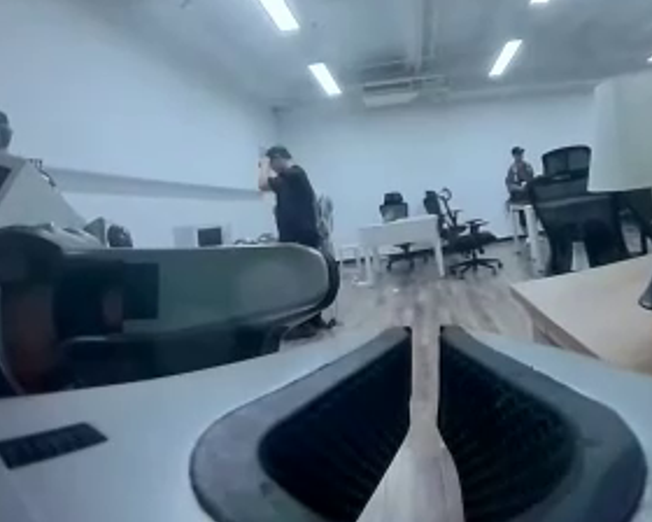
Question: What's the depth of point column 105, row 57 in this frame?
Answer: around 2.9 metres

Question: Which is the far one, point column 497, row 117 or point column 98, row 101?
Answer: point column 497, row 117

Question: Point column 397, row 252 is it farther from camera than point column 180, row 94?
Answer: yes

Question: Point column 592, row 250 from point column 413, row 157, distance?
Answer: around 4.2 metres

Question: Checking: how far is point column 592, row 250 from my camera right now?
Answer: around 1.5 metres

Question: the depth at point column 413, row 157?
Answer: around 5.4 metres

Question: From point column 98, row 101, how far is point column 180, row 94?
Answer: around 1.2 metres

